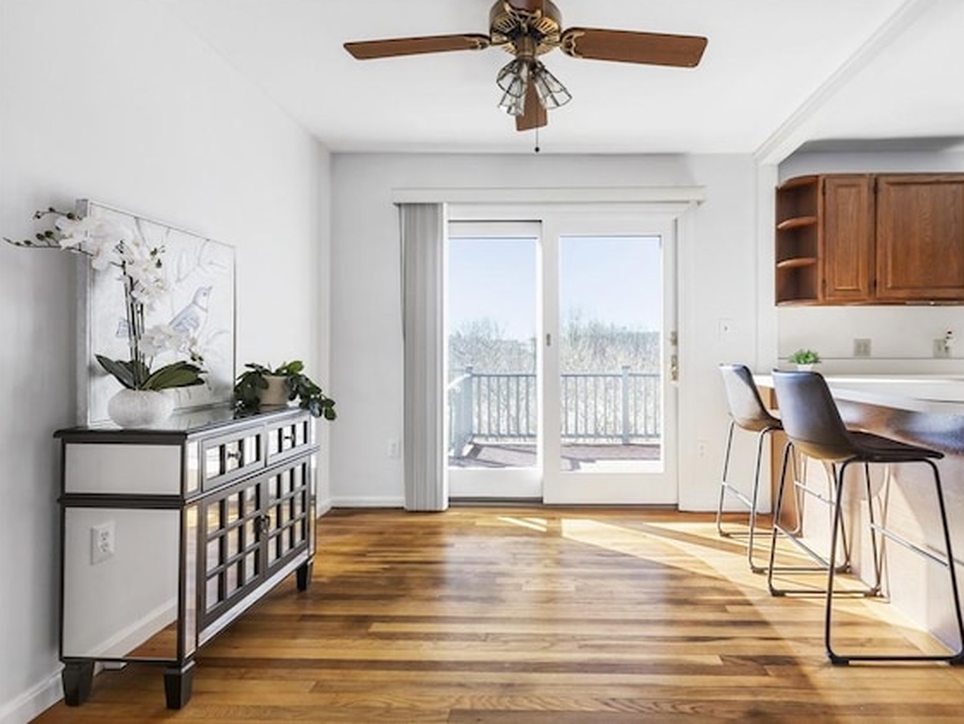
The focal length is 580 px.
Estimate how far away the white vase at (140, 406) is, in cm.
179.9
